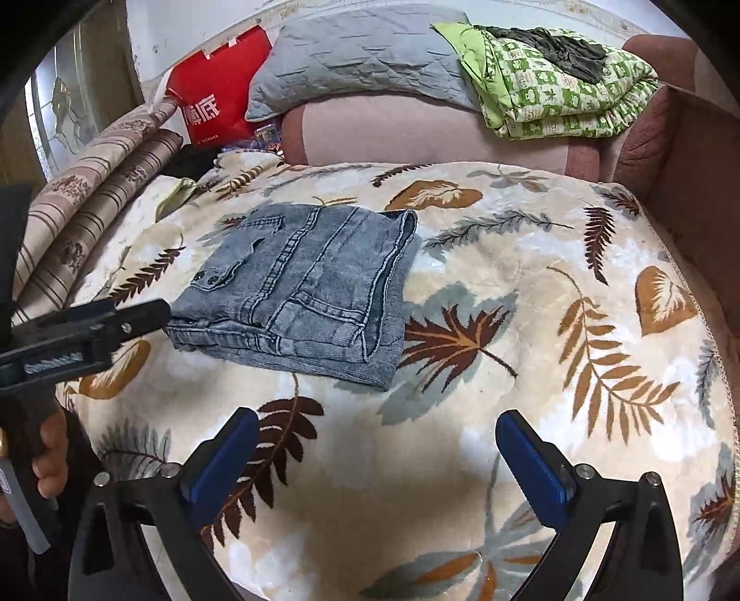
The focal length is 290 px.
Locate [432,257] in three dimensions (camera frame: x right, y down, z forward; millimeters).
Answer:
(60, -72, 293)

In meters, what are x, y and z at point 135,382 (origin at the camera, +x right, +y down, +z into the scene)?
(-0.261, 0.062, 0.224)

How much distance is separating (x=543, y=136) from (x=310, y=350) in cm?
57.6

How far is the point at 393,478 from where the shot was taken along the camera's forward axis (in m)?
0.165

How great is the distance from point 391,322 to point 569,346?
150mm

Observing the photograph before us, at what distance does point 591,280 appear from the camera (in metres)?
0.254

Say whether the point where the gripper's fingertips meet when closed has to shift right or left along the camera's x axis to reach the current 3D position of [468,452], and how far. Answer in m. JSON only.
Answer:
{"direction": "right", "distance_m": 0.060}

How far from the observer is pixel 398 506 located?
6.03 inches

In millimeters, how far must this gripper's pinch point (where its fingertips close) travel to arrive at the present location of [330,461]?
79

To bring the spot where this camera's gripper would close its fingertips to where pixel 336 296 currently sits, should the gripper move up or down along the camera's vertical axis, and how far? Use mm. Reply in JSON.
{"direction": "up", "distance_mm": 61}

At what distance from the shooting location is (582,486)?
56mm

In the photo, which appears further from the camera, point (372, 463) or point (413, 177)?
point (413, 177)

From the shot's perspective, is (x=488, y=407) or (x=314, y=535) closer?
(x=314, y=535)

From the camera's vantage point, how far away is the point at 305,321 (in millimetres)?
228

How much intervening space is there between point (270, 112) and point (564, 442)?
0.859m

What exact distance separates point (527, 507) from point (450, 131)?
0.633 metres

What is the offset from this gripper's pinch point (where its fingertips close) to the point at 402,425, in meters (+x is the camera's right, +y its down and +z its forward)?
(0.017, 0.033, 0.058)

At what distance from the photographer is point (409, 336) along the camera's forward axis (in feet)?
0.773

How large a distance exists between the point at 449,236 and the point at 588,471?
0.302 m

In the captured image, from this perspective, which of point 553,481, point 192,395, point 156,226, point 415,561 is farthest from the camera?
point 156,226

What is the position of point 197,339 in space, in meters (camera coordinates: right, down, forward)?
(-0.163, 0.013, 0.225)

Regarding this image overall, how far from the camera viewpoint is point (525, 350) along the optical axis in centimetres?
19.9

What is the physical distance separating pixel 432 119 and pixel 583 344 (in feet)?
1.762

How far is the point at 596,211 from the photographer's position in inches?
13.67

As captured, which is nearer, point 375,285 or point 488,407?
point 488,407

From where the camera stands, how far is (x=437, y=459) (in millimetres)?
169

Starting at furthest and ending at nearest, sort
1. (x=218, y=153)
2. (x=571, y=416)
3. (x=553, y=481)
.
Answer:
(x=218, y=153) → (x=571, y=416) → (x=553, y=481)
